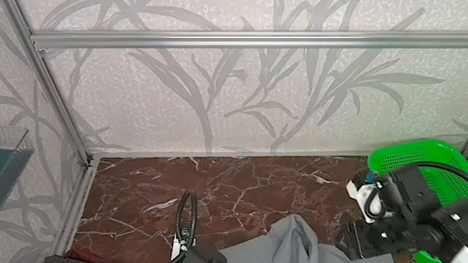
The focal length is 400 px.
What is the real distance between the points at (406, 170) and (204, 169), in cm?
74.7
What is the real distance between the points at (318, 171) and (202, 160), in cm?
36.1
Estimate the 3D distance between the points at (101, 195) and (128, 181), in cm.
8.7
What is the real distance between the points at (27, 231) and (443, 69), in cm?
115.7
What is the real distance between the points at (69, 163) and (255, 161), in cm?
56.9
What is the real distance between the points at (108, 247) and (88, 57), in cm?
49.4
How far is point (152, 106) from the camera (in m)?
1.148
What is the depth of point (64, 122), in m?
1.139
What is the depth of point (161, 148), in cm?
128.4
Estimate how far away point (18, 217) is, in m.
0.961
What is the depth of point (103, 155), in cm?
128.5
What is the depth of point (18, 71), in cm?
96.0
